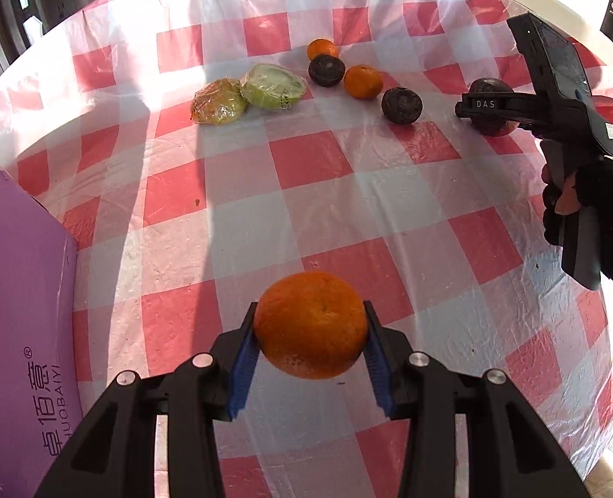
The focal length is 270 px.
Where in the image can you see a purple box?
(13, 306)

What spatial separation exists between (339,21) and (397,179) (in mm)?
241

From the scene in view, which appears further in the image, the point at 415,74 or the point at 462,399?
the point at 415,74

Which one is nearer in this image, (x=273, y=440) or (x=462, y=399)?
(x=462, y=399)

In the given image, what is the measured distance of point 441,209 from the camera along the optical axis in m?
0.187

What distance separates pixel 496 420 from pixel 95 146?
390 mm

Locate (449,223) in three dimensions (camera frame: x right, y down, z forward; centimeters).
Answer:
(10.7, -1.9, 18.1)

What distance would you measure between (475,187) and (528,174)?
97 mm

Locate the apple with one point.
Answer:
(488, 87)

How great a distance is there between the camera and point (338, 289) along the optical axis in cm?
10.0

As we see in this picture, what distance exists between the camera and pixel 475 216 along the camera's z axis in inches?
7.27

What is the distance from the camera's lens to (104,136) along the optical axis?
0.234 metres

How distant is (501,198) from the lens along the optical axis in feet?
0.635

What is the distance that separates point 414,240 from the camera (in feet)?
0.575

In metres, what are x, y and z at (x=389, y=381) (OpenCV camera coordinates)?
(0.025, 0.040, 0.071)

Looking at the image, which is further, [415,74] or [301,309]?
[415,74]

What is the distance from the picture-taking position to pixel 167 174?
0.672 feet

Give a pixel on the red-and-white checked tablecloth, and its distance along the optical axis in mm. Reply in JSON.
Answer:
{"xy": [296, 162], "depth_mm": 206}

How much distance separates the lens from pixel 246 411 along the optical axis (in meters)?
0.130

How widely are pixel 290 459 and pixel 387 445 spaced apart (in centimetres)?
5.6
